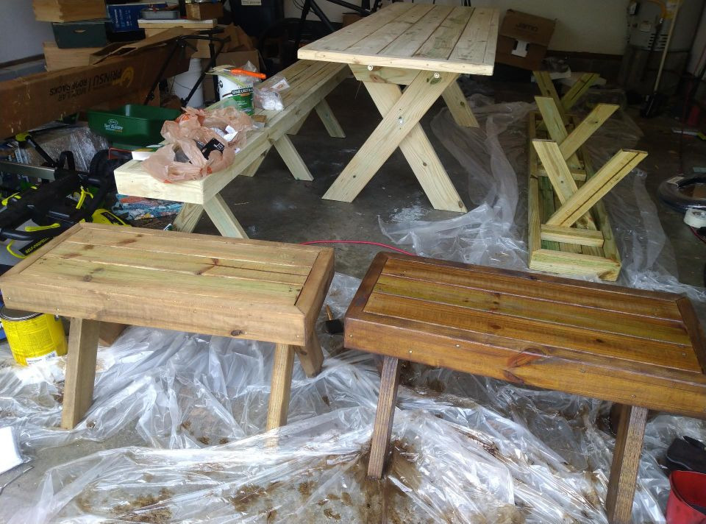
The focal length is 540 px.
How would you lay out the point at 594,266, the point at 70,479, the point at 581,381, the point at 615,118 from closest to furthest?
the point at 581,381 → the point at 70,479 → the point at 594,266 → the point at 615,118

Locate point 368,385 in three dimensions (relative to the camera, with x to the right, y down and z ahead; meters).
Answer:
(0.05, 0.41, 1.79)

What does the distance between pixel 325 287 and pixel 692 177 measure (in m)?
2.95

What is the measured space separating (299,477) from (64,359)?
975mm

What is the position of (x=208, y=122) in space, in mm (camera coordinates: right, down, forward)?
(-585, -564, 2180)

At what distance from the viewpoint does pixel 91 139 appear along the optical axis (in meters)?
3.42

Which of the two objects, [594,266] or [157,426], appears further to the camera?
[594,266]

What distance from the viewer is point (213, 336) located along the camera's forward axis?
200 cm

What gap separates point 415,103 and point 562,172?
2.71 feet

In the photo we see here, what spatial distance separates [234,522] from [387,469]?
434 millimetres

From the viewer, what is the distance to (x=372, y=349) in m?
1.37

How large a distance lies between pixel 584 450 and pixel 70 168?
8.40 ft

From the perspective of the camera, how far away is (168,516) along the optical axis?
138 cm

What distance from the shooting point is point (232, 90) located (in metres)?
2.38

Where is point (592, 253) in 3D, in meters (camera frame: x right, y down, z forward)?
(1.15, -0.04, 2.58)

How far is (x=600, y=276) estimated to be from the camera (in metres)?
2.48

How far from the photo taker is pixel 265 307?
137cm

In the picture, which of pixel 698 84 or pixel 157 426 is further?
pixel 698 84

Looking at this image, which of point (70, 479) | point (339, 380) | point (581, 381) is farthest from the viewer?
point (339, 380)

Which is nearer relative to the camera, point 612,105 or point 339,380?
point 339,380

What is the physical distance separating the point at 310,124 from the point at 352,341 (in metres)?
3.49

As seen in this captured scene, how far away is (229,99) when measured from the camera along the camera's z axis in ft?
7.86

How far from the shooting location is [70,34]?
393 centimetres
